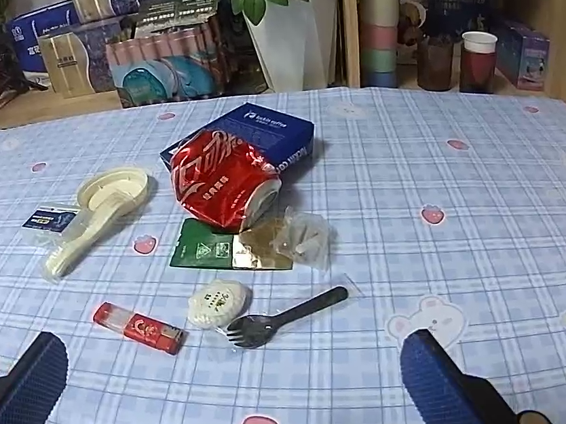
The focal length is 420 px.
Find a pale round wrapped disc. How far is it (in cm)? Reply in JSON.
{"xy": [218, 305], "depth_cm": 33.4}
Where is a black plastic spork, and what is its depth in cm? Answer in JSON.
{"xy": [286, 315], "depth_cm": 33.0}
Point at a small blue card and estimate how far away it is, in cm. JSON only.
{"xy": [49, 217], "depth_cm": 44.6}
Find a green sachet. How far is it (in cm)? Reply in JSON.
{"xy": [205, 247], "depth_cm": 38.6}
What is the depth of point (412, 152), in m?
0.49
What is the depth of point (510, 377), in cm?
24.7
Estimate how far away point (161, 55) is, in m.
0.68
